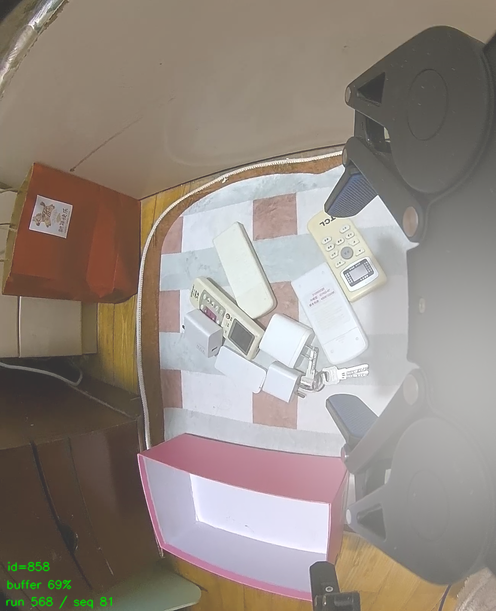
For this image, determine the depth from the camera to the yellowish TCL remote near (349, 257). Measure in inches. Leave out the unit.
12.9
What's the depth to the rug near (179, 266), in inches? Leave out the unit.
18.2
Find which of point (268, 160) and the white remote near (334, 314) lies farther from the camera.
point (268, 160)
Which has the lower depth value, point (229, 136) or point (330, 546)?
point (330, 546)
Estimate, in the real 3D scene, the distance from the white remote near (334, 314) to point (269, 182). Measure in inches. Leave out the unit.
8.7
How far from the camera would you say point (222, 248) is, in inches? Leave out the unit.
16.2
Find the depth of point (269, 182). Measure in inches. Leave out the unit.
15.8
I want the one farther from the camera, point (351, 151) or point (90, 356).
point (90, 356)
